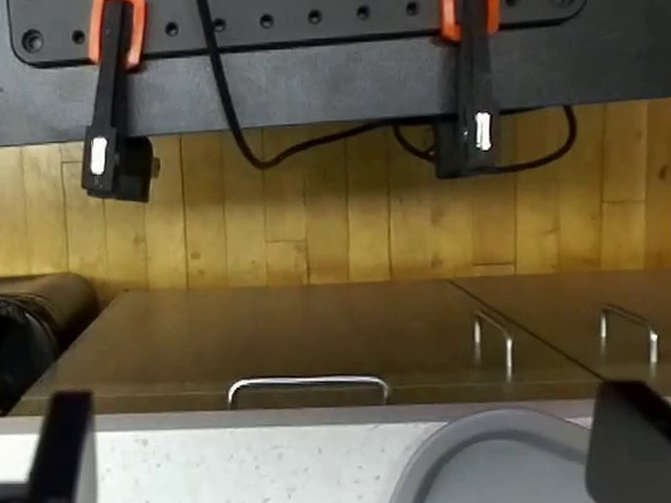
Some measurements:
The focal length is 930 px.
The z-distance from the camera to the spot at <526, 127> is 1444 millimeters.
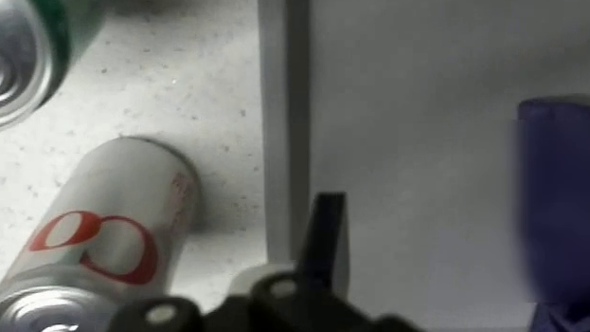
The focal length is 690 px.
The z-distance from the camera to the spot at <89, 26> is 233 millimeters.
